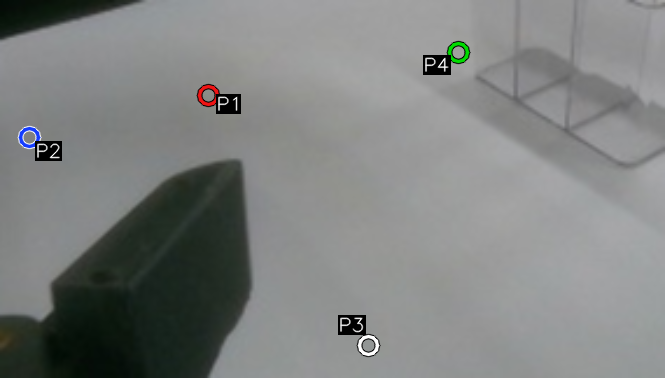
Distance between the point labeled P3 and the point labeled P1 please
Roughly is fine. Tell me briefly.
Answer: Around 9 inches, point to point.
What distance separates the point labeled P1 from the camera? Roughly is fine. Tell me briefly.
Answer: 16 inches or so.
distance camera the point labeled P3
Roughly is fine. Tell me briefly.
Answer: Estimated at 9 inches.
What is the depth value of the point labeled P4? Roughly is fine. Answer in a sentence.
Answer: The point labeled P4 sits about 16 inches away.
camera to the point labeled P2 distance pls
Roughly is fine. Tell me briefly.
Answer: Depth: 16 inches.
